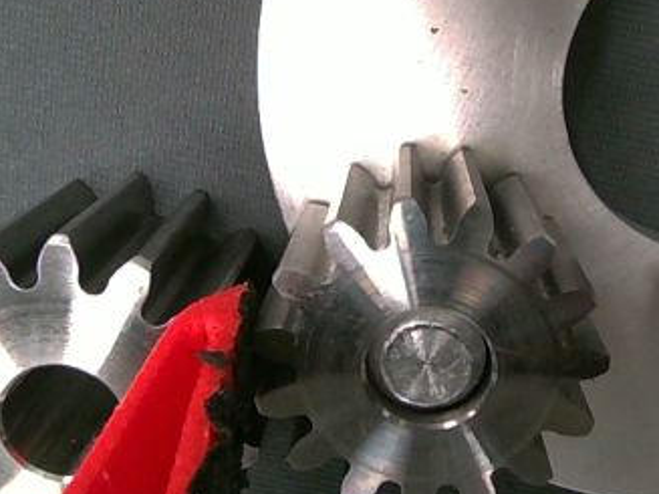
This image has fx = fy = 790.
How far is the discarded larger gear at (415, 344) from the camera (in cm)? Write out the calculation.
Real size ≈ 3.7 cm
Endpoints: (295, 416), (569, 254)
Apparent size = √((569 - 295)² + (416 - 254)²) = 318 px
Distance = focal length · real size / apparent size = 790 · 3.7 / 318 = 9.2 cm
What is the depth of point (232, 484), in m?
0.075
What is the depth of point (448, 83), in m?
0.106
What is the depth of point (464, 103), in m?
0.107
